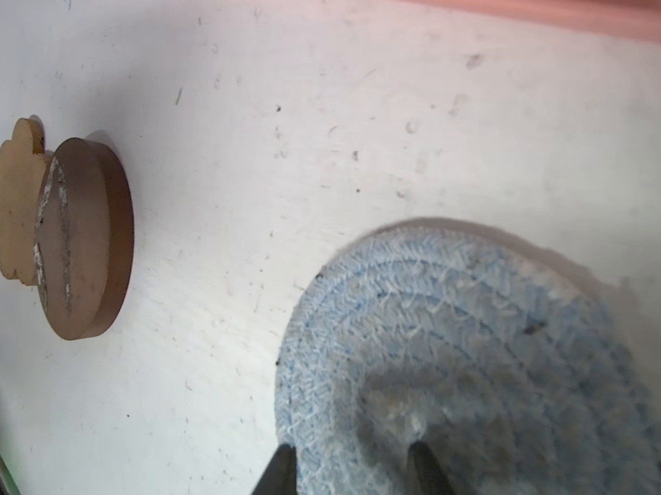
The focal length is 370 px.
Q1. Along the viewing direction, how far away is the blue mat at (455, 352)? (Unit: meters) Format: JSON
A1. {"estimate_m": 0.090}

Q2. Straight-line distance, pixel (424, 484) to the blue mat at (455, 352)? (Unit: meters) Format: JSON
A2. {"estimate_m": 0.028}

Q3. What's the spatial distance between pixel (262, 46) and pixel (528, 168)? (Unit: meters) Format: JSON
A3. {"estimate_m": 0.106}

